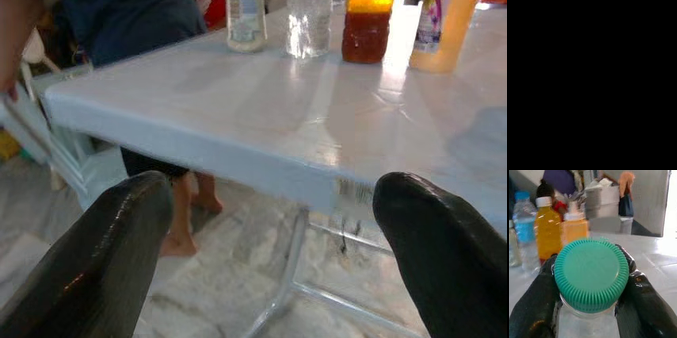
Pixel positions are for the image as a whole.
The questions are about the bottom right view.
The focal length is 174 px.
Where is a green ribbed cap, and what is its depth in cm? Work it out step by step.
Pixel: (591, 274)
Edge pixels: (554, 276), (628, 276)
Size in pixels = 628 - 554 = 74 px
Physical size ~ 3.1 cm
Depth = focal length * physical size / size in pixels = 174 * 3.1 / 74 = 7.3 cm
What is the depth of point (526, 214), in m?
0.416
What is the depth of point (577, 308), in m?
0.073
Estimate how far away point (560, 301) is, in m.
0.074
